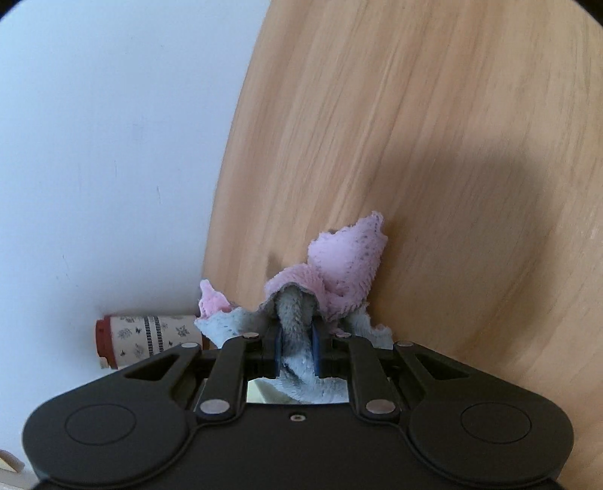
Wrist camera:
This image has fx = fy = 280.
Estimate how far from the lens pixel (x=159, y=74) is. 21.7 cm.
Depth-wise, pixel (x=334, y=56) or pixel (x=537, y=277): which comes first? Pixel (x=537, y=277).
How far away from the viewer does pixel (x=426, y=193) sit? 9.6 cm.
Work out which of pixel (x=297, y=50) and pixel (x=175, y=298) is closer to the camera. Pixel (x=297, y=50).
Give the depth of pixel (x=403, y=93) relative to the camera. 9.5 cm.
